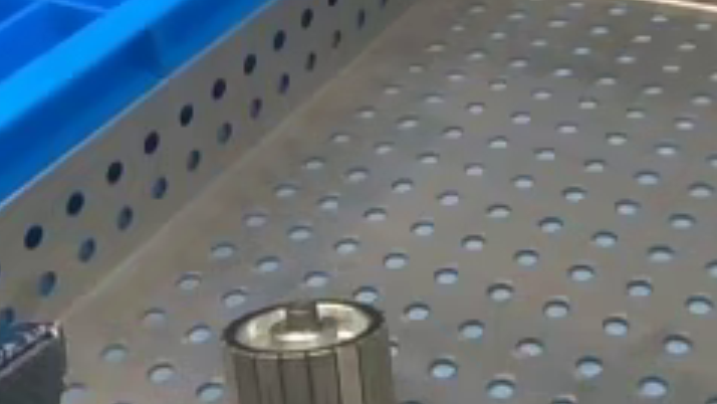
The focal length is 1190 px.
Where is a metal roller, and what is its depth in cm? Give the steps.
Location: (314, 357)
Endpoints: (233, 384), (391, 364)
Size in the image = √((391 − 233)² + (384 − 364)²) = 159 px
True size ≈ 3.5 cm
Distance = focal length × true size / size in the image = 1190 × 3.5 / 159 = 26.2 cm
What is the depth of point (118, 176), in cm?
32.3
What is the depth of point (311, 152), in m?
0.370
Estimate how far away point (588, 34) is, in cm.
41.1
